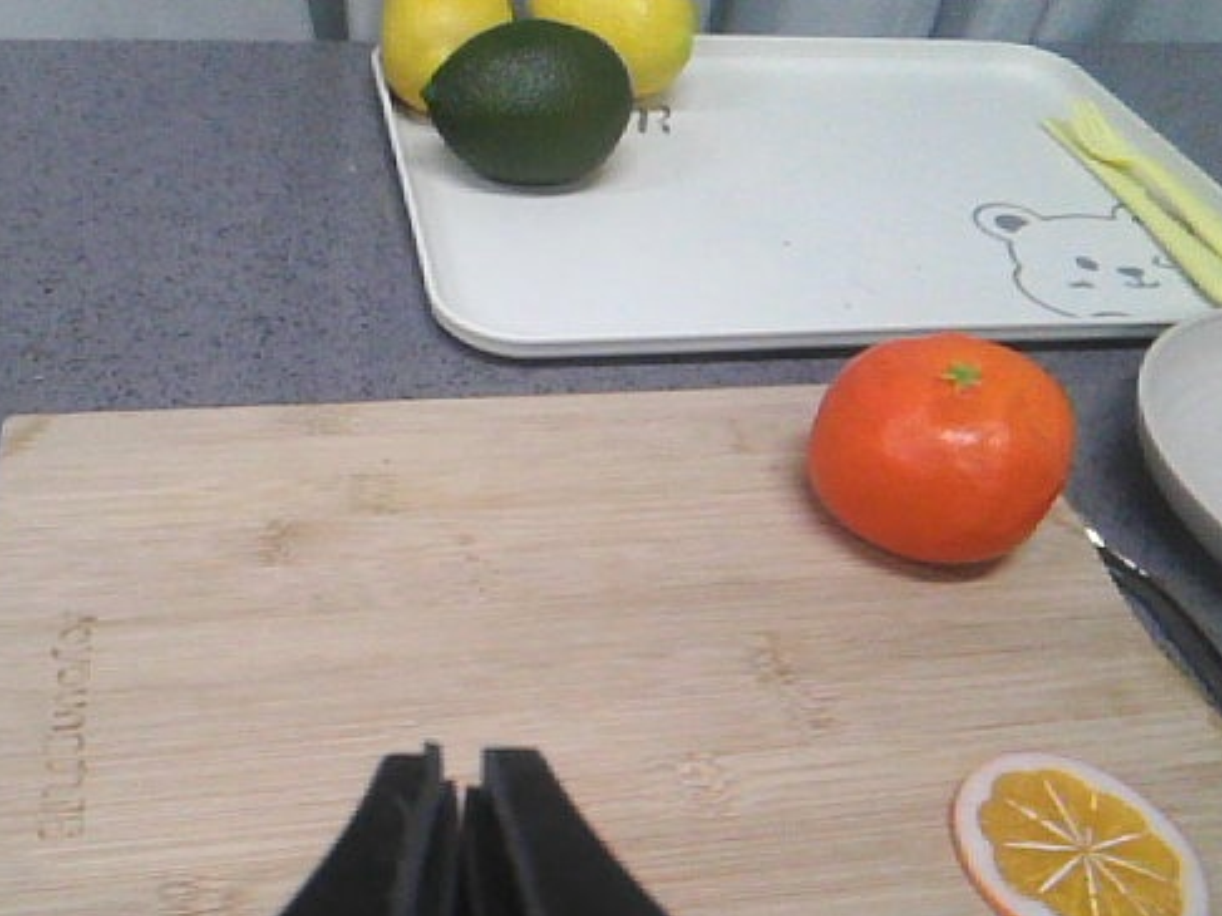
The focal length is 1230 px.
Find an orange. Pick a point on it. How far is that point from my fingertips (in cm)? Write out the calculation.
Where the fingertips would meet: pixel (456, 900), depth ≈ 11.6 cm
Orange: pixel (942, 435), depth ≈ 34.0 cm
Ahead = object depth − fingertip depth = 34.0 − 11.6 = 22.4 cm
Right of the fingertips ≈ 13.2 cm
Down from the fingertips ≈ -6.4 cm
Total distance = √(ahead² + right² + down²) = √(22.4² + 13.2² + (-6.4)²) = 26.8 cm
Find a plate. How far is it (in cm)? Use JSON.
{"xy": [1203, 362], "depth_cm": 46.8}
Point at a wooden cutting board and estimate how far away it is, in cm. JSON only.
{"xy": [244, 601], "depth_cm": 33.3}
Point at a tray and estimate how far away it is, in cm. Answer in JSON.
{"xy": [824, 191], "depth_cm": 55.2}
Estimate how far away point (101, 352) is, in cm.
43.0
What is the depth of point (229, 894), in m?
0.272
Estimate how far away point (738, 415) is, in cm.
41.4
